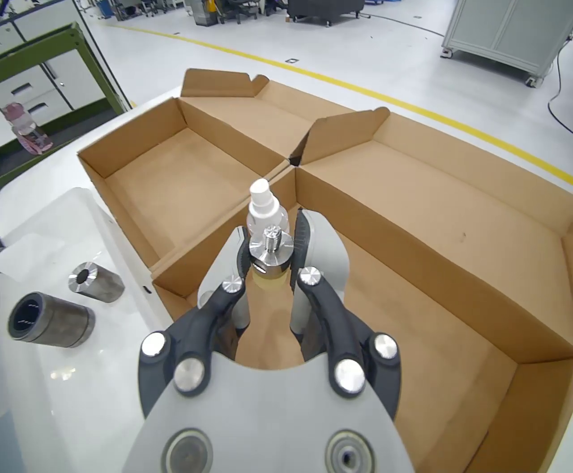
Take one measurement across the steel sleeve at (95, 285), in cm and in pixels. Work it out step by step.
Real span ≈ 4.0 cm
Endpoints: (91, 298), (102, 266)
Span in pixels = √((102 − 91)² + (298 − 266)²) = 34 px
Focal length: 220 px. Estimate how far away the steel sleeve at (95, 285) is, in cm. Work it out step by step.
Distance = focal length × real span ÷ span in pixels = 220 × 4.0 ÷ 34 = 25.9 cm
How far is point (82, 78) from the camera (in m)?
1.424
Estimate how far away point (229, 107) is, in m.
0.414
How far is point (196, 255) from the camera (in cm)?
23.7
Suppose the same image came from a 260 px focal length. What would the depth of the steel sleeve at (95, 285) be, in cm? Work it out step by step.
Distance = focal length × real span ÷ span in pixels = 260 × 4.0 ÷ 34 = 30.6 cm
